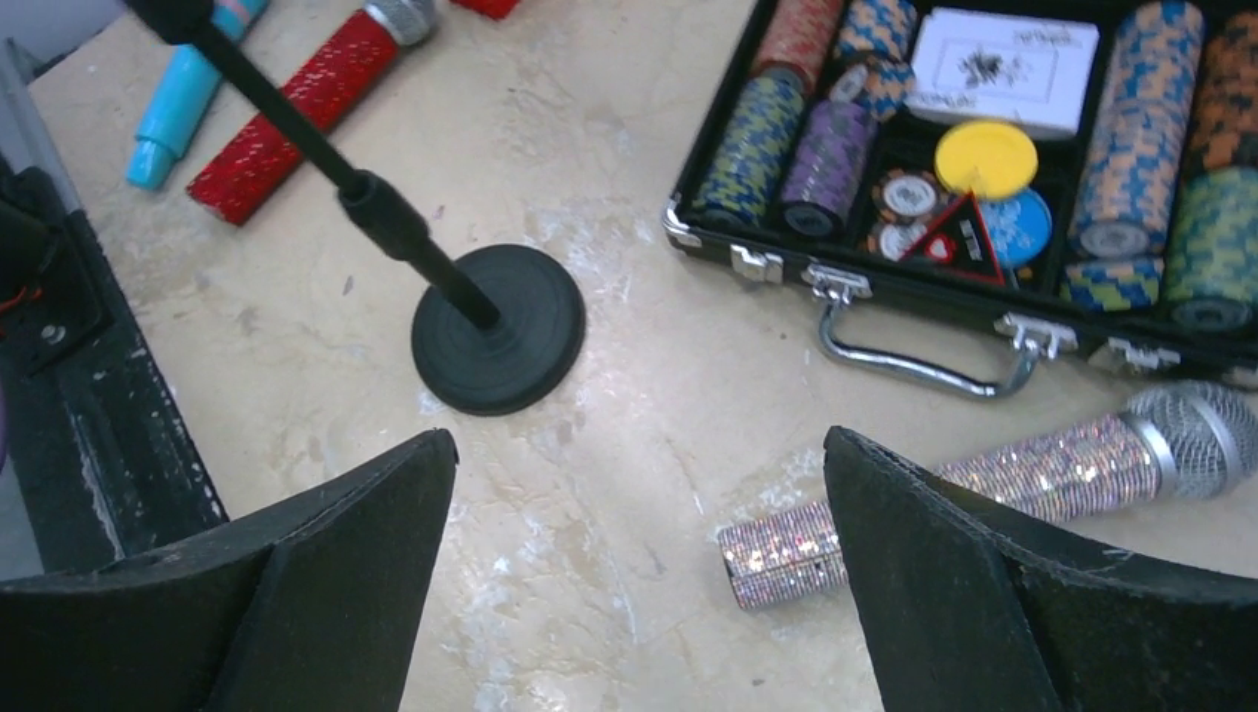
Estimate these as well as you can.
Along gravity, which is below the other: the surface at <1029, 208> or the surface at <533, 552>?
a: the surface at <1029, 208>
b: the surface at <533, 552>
b

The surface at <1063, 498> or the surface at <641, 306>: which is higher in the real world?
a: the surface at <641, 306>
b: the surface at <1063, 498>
b

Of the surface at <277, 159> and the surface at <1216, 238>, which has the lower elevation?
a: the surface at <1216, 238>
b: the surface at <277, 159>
b

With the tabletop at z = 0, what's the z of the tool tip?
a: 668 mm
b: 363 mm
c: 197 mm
c

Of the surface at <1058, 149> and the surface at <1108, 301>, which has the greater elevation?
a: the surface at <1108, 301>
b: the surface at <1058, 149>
a

